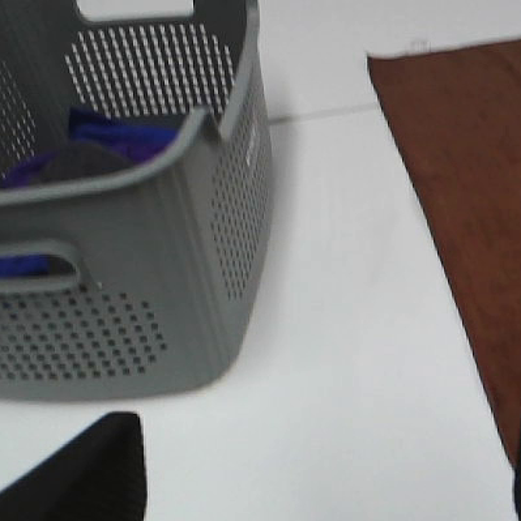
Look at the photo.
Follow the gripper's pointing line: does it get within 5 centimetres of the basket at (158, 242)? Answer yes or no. No
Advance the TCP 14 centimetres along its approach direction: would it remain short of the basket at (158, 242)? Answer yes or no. Yes
